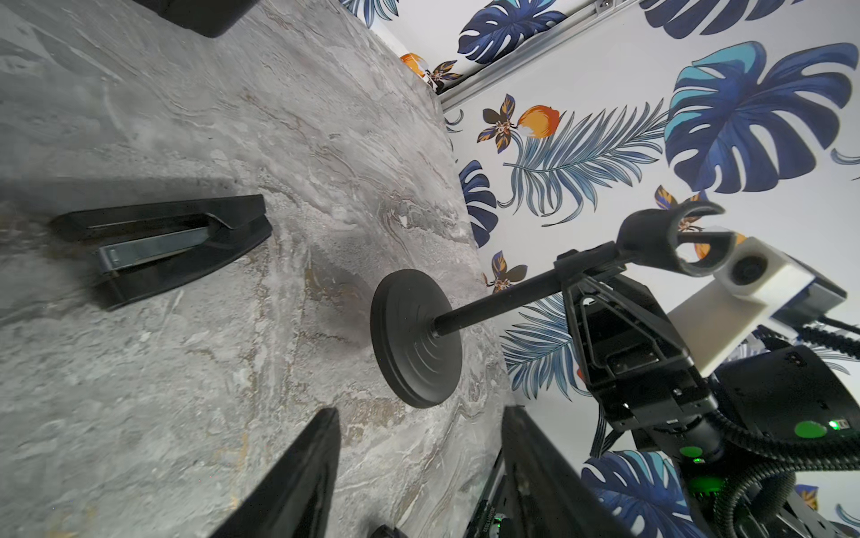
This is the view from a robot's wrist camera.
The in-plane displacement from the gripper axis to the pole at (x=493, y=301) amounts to 5.7cm right and 5.6cm down.
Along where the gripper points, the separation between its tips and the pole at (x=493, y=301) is 14.2cm.
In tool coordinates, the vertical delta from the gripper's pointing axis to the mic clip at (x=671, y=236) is 2.0cm up.
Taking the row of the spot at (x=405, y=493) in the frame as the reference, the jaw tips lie above it.
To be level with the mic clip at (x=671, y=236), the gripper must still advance 9.1cm.
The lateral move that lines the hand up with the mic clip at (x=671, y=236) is 13.8cm right.
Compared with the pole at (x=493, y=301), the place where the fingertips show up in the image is lower.
